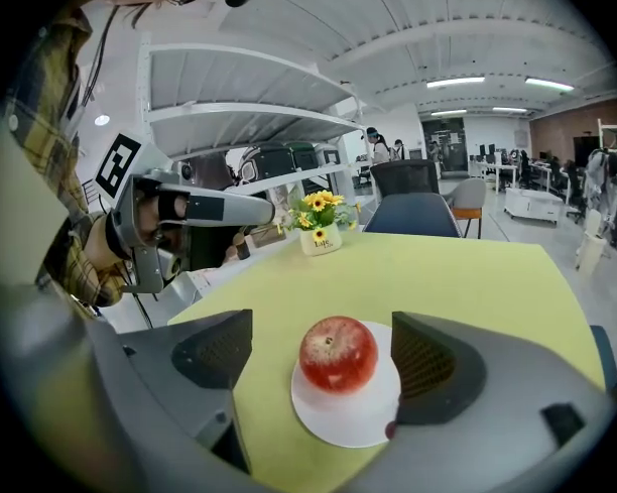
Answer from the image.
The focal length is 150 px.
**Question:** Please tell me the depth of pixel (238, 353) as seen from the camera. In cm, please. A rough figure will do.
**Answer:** Around 7 centimetres.

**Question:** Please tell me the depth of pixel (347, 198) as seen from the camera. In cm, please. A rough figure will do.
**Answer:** Around 207 centimetres.

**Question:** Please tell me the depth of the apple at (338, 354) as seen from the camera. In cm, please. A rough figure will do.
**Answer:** Around 12 centimetres.

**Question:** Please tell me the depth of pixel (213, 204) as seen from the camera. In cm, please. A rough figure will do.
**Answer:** Around 12 centimetres.

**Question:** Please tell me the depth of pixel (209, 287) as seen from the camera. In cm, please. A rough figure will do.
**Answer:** Around 62 centimetres.

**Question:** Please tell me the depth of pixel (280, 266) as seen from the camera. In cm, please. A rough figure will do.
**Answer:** Around 44 centimetres.

